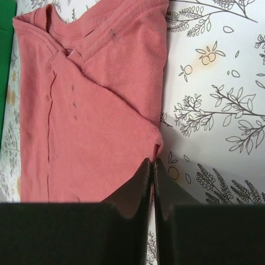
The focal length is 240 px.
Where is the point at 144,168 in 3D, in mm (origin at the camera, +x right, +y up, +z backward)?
(6, -19, -122)

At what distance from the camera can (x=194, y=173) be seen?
13.5 centimetres

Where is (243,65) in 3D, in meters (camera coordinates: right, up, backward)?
(0.054, 0.033, -0.110)

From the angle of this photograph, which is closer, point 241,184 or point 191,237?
point 191,237

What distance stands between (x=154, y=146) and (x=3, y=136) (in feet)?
1.494

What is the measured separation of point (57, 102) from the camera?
0.261 metres

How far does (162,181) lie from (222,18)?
0.089m

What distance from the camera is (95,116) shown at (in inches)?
7.93

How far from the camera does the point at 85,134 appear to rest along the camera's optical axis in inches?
8.64

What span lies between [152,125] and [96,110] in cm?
6.7

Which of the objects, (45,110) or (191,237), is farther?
(45,110)

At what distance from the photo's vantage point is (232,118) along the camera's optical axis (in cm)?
11.5

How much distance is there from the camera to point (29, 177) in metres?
0.331

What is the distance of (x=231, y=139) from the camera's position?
116 millimetres

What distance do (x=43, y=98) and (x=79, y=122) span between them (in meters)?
0.088

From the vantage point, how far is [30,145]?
32.3 cm

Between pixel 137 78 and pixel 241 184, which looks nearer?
pixel 241 184
